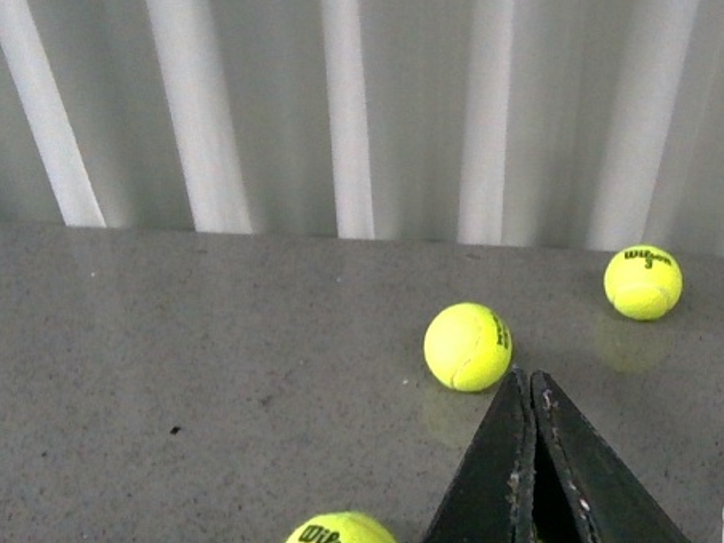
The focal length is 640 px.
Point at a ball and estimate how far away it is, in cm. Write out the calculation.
Location: (468, 341)
Endpoints: (437, 378), (497, 317)
Apparent span = sqrt((497 - 437)^2 + (378 - 317)^2) = 86 px
True span: about 6.4 cm
Distance from the camera = focal length * true span / apparent span = 640 * 6.4 / 86 = 47.6 cm
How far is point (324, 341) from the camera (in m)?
0.545
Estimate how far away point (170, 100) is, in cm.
61.6
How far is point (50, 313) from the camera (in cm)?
55.6
